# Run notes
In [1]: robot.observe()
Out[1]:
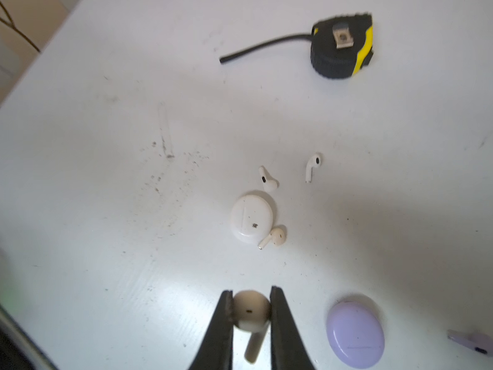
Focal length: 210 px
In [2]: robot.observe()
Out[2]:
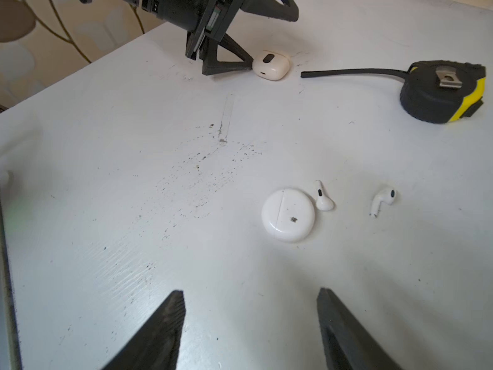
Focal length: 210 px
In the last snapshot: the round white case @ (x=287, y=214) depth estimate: 0.190 m
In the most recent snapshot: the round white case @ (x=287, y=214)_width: 0.049 m
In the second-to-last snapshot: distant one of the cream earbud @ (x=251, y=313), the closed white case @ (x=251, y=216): the closed white case
